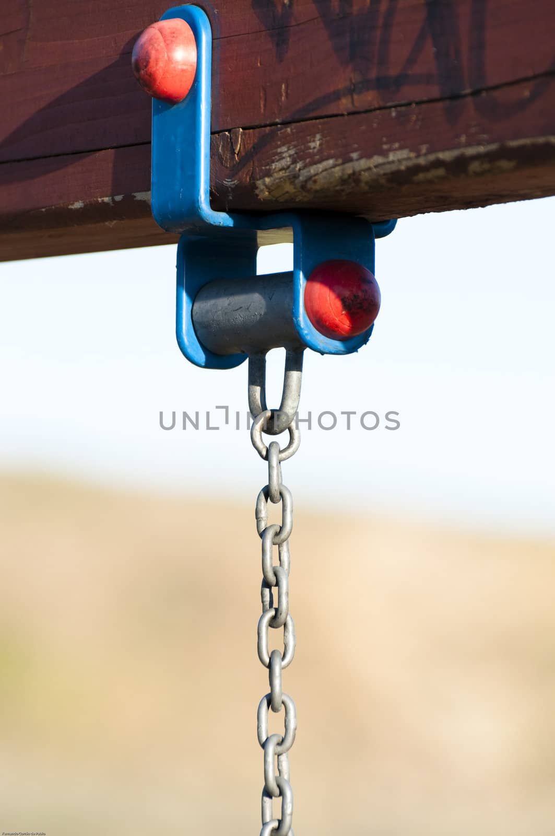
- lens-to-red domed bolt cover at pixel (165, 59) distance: 77.7 cm
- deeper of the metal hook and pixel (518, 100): The metal hook
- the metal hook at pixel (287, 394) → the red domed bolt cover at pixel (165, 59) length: 18.3 cm
